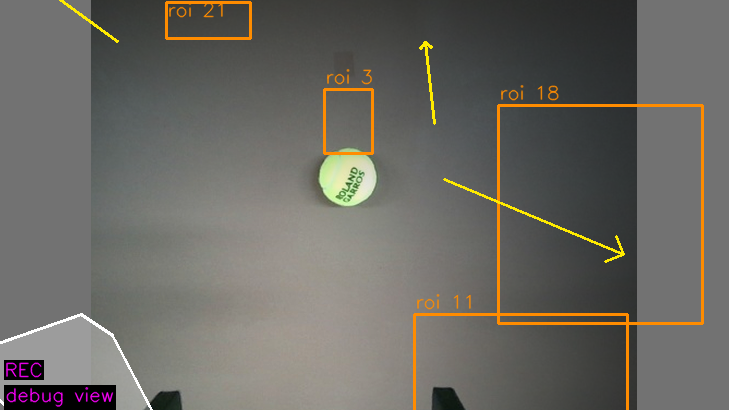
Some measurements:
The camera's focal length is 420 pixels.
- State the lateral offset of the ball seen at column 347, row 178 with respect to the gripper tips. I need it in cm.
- 2.3 centimetres right.
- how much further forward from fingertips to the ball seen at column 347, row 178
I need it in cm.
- 32.9 centimetres.
